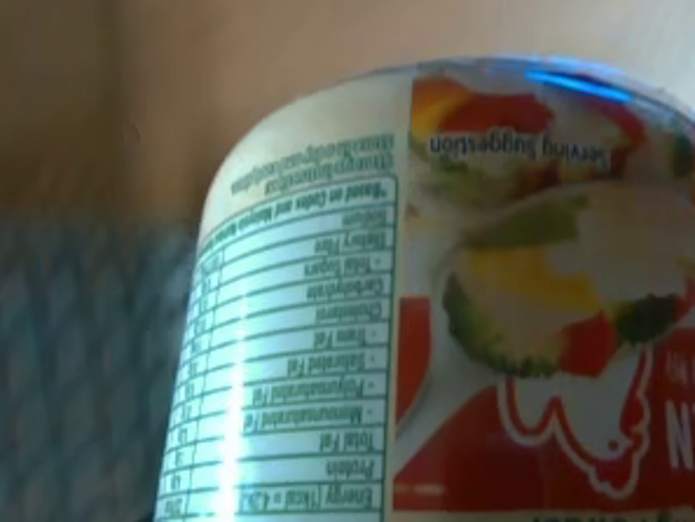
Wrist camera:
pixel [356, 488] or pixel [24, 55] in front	pixel [356, 488]
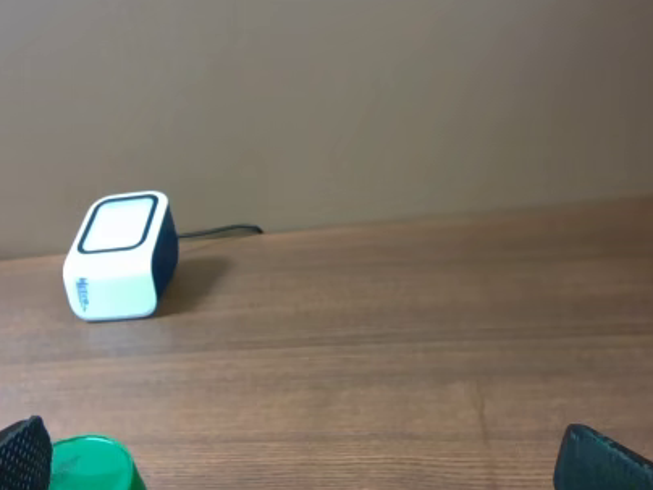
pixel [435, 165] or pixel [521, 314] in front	pixel [521, 314]
